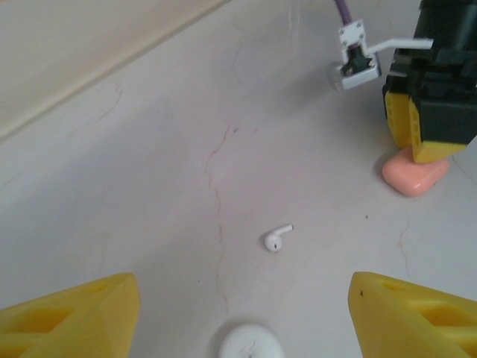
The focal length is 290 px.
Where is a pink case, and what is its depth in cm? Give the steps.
Pixel: (411, 178)
Edges: (400, 152), (431, 187)
Apparent size = sqrt((431 - 400)**2 + (187 - 152)**2) = 47 px
Actual size ~ 4.4 cm
Depth = focal length * actual size / apparent size = 290 * 4.4 / 47 = 27.1 cm
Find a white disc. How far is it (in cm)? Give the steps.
Pixel: (250, 341)
Edges: (223, 341), (279, 341)
Apparent size = 279 - 223 = 56 px
Actual size ~ 4.1 cm
Depth = focal length * actual size / apparent size = 290 * 4.1 / 56 = 21.2 cm
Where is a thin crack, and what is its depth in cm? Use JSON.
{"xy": [220, 291], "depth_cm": 25.5}
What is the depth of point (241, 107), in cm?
37.7
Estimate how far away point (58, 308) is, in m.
0.071
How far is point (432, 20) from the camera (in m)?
0.237
